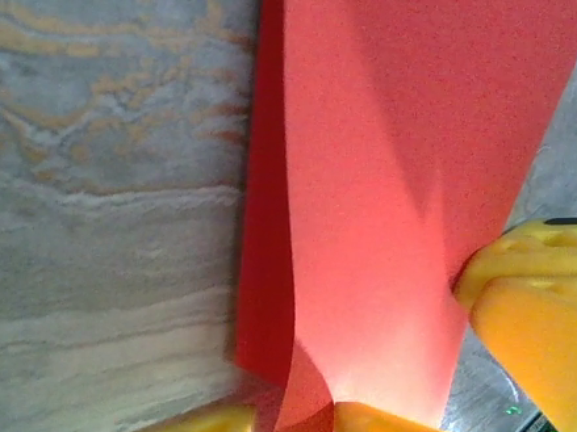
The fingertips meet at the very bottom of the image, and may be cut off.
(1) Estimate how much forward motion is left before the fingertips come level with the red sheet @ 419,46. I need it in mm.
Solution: 19
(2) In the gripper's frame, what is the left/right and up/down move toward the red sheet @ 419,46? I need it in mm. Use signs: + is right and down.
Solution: 20, -64
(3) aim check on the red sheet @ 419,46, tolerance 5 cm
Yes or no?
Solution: no
